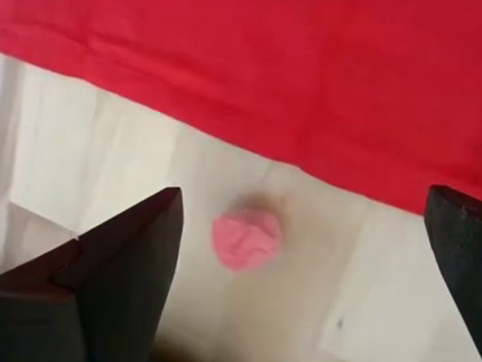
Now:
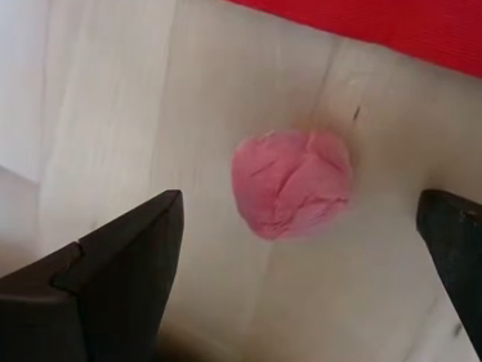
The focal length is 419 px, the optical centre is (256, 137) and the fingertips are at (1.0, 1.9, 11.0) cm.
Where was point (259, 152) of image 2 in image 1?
[228, 221]
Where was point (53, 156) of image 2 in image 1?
[87, 214]
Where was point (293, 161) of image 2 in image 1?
[247, 228]
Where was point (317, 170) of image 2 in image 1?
[261, 234]
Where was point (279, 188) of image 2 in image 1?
[239, 243]
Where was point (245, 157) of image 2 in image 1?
[219, 224]
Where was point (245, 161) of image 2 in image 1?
[219, 226]
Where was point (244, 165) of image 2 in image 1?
[219, 228]
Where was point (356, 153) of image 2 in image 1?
[282, 226]
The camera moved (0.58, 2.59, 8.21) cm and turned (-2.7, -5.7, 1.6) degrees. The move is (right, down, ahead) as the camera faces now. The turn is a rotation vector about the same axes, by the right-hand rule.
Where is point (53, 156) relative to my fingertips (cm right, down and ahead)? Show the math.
In image 1: (87, 214)
Lens distortion: small
Without the rotation = (87, 214) rotated by (2.7, 5.7, -1.6) degrees = (137, 195)
Shift in x = 137 − 53 = 84 px
Pixels from centre = 137 − 256 = -119 px
Depth = (focal length × move right − pixels from centre × move ahead) / shift = (419 × 0.58 − (-119) × 8.21) / 84 = (243.02 − (-976.99)) / 84 = 1220.01 / 84 = 14.5 cm
Right of the camera = (x − centre x) × depth / focal length = (53 − 256) × 14.5 / 419 = -7.0 cm
Down from the camera = (y − centre y) × depth / focal length = (156 − 137) × 14.5 / 419 = 0.7 cm
Offset = (right, down, depth) − fingertips = (-7.0, 0.7, 14.5) − (1.0, 1.9, 11.0) = (-8.0, -1.2, 3.5) cm
Is that point where the fingertips would close? no
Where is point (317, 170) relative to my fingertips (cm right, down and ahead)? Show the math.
In image 1: (261, 234)
Lens distortion: small
Without the rotation = (261, 234) rotated by (2.7, 5.7, -1.6) degrees = (305, 213)
Shift in y = 213 − 170 = 43 px
Pixels from centre = 213 − 137 = 76 px
Depth = (focal length × move down − pixels from centre × move ahead) / shift = (419 × 2.59 − 76 × 8.21) / 43 = (1085.21 − 623.96) / 43 = 461.25 / 43 = 10.7 cm
Right of the camera = (x − centre x) × depth / focal length = (317 − 256) × 10.7 / 419 = 1.6 cm
Down from the camera = (y − centre y) × depth / focal length = (170 − 137) × 10.7 / 419 = 0.8 cm
Offset = (right, down, depth) − fingertips = (1.6, 0.8, 10.7) − (1.0, 1.9, 11.0) = (0.6, -1.1, -0.3) cm
Is that point where the fingertips would close? maybe
